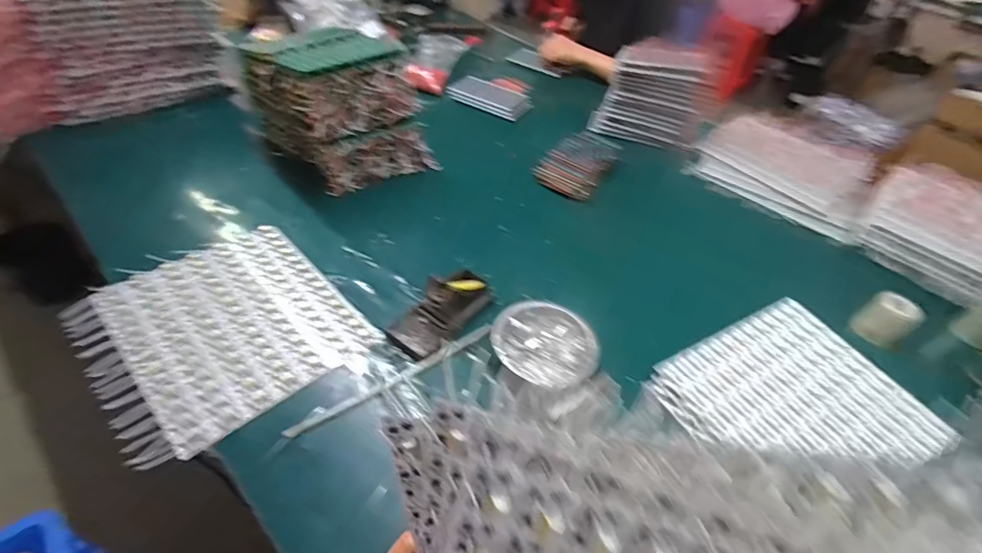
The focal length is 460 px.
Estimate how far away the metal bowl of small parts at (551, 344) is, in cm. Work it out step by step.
Edge pixels: (490, 343), (599, 343)
True size ≈ 14.0 cm
Size in pixels = 599 - 490 = 109 px
Depth = focal length · true size / size in pixels = 460 · 14.0 / 109 = 59.1 cm
